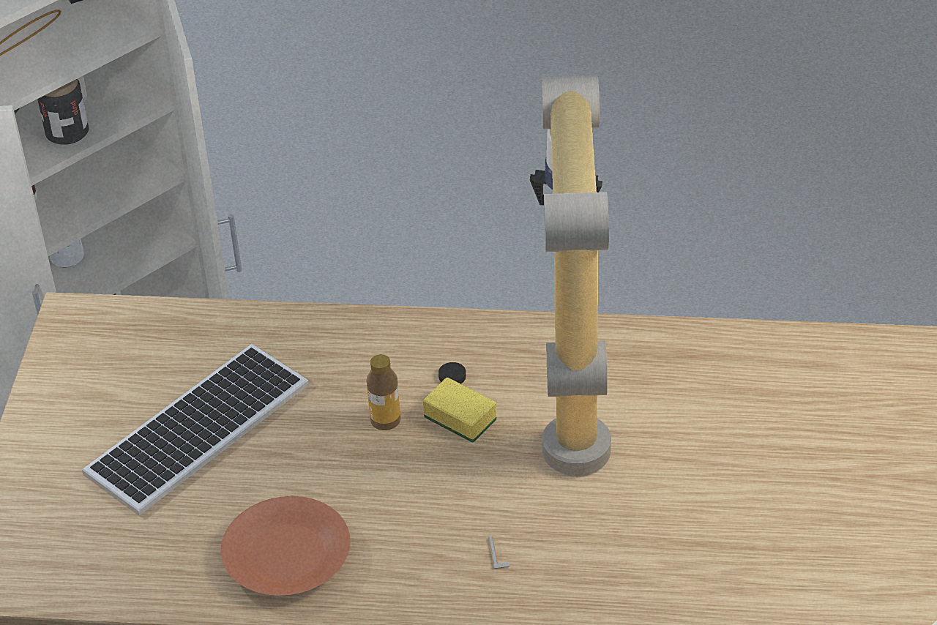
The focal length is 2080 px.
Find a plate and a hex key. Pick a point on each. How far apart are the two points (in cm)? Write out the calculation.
Plate: at (285, 545), depth ≈ 304.1 cm
Hex key: at (494, 555), depth ≈ 301.1 cm
Difference in the image plane ≈ 30.5 cm
Depth difference = 304.1 − 301.1 = 3.0 cm
Straight-line distance = √(difference in the image plane² + depth difference²) = √(30.5² + 3.0²) = 30.6 cm
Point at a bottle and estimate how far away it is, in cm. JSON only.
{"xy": [383, 394], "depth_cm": 315.5}
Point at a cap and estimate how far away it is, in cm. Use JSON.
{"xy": [452, 372], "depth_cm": 328.2}
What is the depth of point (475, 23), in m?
5.382
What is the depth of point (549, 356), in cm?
300.7
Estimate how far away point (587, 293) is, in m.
2.910
